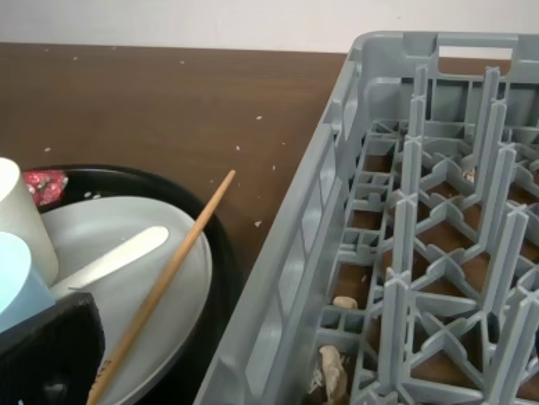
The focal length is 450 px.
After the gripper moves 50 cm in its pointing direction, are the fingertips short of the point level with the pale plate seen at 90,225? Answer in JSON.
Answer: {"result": false}
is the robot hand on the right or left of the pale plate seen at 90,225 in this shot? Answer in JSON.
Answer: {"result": "right"}
